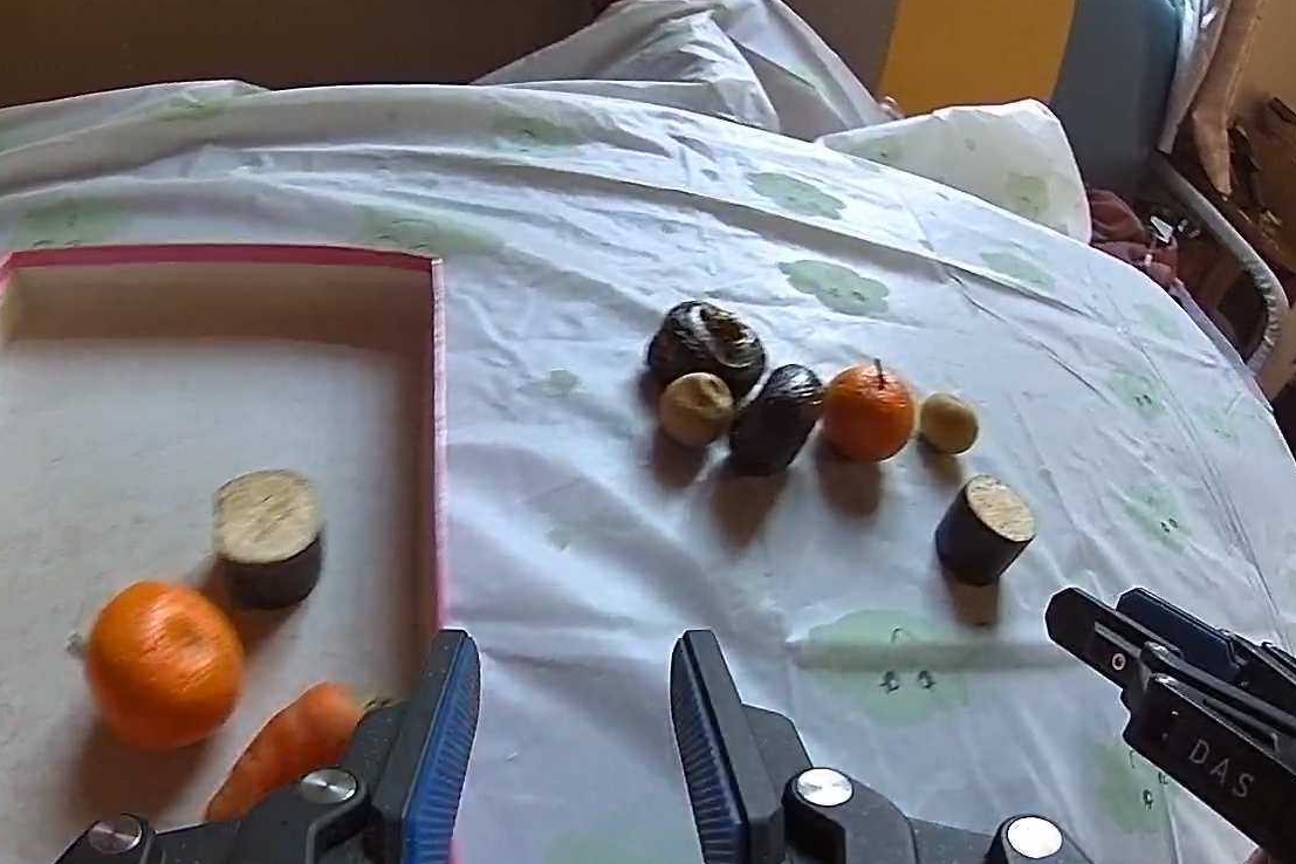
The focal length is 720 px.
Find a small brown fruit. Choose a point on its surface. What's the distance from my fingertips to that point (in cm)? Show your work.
Where the fingertips would meet: pixel (572, 645), depth ≈ 13.1 cm
Small brown fruit: pixel (696, 409), depth ≈ 25.0 cm
Ahead = object depth - fingertip depth = 25.0 - 13.1 = 11.9 cm
Right of the fingertips ≈ 4.3 cm
Down from the fingertips ≈ -5.2 cm
Total distance = sqrt(ahead^2 + right^2 + down^2) = sqrt(11.9^2 + 4.3^2 + (-5.2)^2) = 13.7 cm
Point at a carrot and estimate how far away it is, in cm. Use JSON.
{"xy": [286, 748], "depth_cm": 14.7}
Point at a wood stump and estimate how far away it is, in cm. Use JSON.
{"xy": [268, 537], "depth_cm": 17.4}
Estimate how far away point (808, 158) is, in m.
0.458
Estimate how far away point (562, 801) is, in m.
0.171
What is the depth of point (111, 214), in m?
0.289
